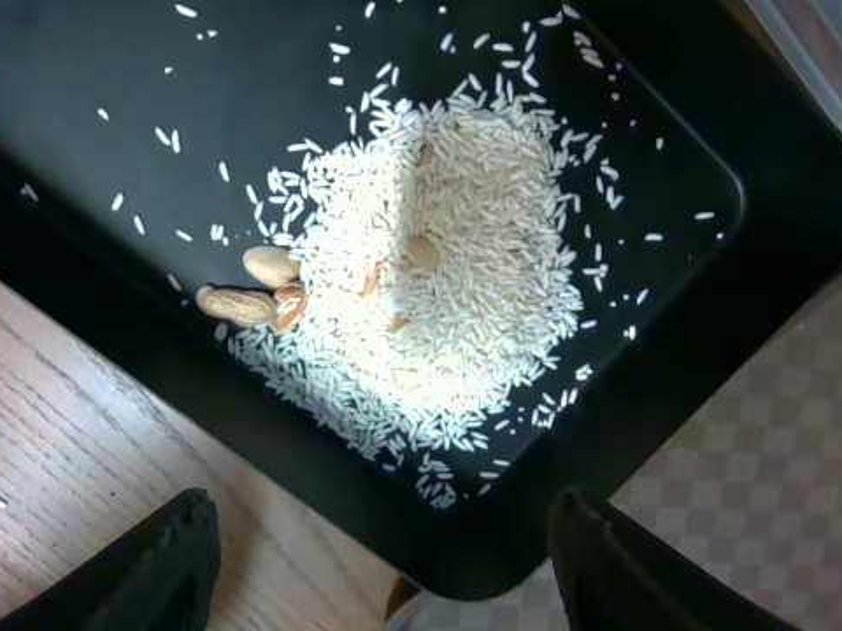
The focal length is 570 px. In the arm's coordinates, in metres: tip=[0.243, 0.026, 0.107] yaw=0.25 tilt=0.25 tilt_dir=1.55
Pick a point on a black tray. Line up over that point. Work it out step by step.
Black tray: pixel (758, 165)
Going straight down, the gripper lands at: (355, 342)
Offset right in the image ≈ 0.136 m
Offset up in the image ≈ 0.064 m
Image right, in the arm's axes = (cos(yaw), sin(yaw)) = (cos(0.25), sin(0.25)) = (0.969, 0.247)
Image up, in the arm's axes = (-sin(yaw), cos(yaw)) = (-0.247, 0.969)
Move = offset right × image right + offset up × image up = 0.136 × (0.969, 0.247) + 0.064 × (-0.247, 0.969) = (0.116, 0.096) m
Target = tip + move = (0.243, 0.026) + (0.116, 0.096) = (0.359, 0.122) m
Distance to move = √(0.116² + 0.096²) = 0.151 m
Lined up before the move (within 0.02 m)? 0.151 ≥ 0.02, so no
